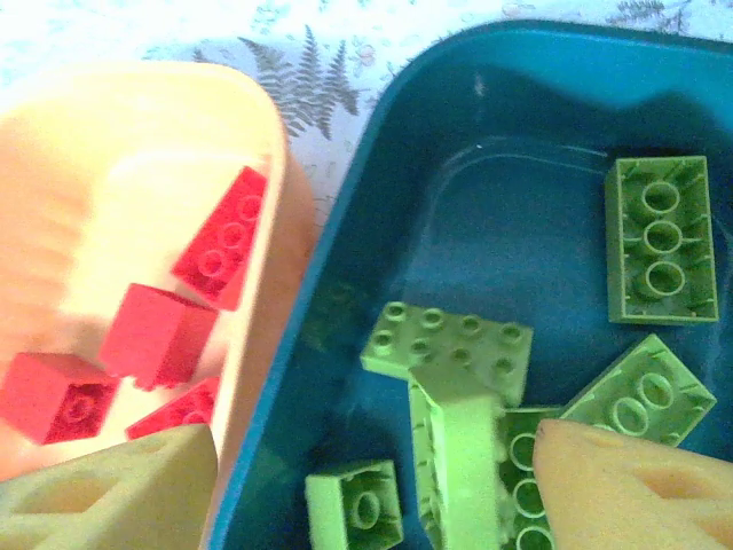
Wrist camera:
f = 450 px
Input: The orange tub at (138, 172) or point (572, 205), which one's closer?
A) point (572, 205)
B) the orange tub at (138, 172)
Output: A)
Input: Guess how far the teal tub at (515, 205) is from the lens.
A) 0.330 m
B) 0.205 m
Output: B)
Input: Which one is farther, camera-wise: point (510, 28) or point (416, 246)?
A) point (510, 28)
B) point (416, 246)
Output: B)
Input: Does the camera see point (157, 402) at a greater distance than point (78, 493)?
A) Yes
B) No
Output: A)
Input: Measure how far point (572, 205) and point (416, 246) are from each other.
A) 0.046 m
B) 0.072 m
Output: B)
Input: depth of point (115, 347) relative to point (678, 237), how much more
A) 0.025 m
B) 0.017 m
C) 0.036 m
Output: C)
